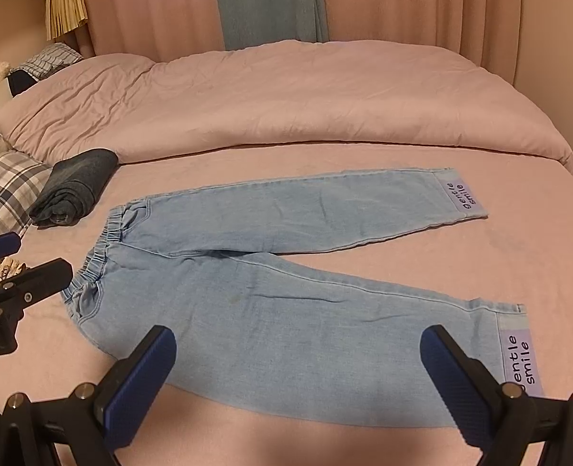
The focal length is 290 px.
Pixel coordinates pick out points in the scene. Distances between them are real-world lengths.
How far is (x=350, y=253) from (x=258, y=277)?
4.63 inches

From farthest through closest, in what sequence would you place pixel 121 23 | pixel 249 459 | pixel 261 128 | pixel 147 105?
pixel 121 23 → pixel 147 105 → pixel 261 128 → pixel 249 459

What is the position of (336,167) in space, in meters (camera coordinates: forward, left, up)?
(0.516, -0.089, 0.120)

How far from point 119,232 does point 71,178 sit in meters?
0.246

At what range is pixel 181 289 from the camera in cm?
35.0

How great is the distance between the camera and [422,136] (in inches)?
20.37

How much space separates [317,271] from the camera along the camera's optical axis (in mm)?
342

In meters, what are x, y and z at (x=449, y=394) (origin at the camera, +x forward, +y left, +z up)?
(0.082, -0.058, -0.058)

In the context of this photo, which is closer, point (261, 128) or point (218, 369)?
point (218, 369)

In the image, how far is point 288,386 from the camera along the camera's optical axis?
25.2 centimetres

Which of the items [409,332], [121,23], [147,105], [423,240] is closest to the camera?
[409,332]

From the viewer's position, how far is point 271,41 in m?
1.100

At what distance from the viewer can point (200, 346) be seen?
293 mm

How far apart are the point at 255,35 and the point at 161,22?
1.573 feet

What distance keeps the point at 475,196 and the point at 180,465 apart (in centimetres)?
53.5

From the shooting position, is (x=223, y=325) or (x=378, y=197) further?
(x=378, y=197)

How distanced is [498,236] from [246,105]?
21.67 inches

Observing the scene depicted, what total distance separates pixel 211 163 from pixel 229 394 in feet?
1.514

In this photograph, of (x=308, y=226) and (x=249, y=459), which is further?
(x=308, y=226)

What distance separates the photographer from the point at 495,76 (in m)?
0.669

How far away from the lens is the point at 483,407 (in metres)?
0.059

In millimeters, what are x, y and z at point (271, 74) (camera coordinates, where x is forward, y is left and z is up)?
(790, 51, 478)

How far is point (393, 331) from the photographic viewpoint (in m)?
0.275
